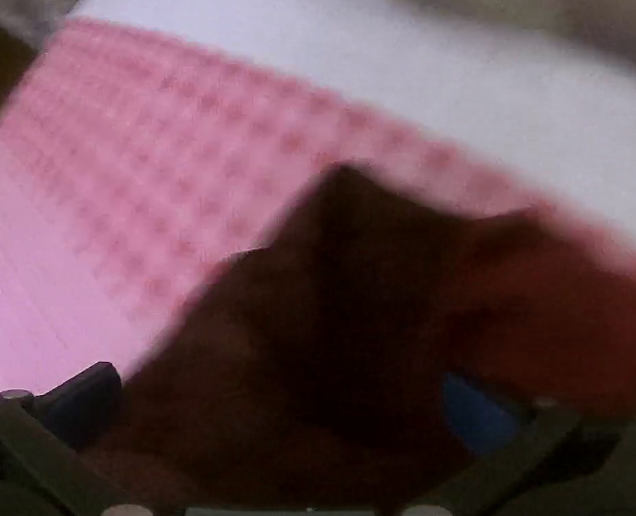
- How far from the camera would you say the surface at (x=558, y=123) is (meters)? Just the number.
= 0.206
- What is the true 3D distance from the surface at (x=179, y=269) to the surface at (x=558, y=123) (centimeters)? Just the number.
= 20.9
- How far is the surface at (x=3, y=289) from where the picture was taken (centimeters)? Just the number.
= 36.2
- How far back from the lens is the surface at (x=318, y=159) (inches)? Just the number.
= 10.2
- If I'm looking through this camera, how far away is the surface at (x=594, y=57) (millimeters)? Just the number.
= 179
